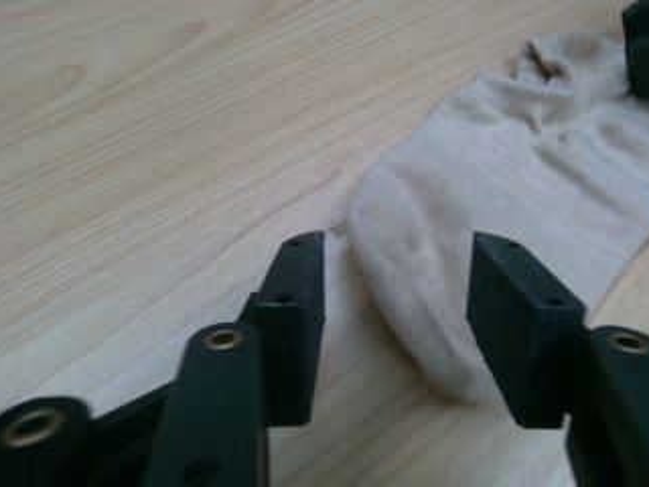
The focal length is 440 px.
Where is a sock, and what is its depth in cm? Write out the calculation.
Position in the image: (542, 161)
Edge pixels: (435, 110), (605, 292)
Span in the image = sqrt((605 - 435)^2 + (292 - 110)^2) = 249 px
Actual span ≈ 8.6 cm
Distance = focal length * actual span / span in the image = 440 * 8.6 / 249 = 15.2 cm
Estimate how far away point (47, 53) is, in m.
0.16
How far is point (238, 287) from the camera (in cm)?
12.4
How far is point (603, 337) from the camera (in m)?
0.07
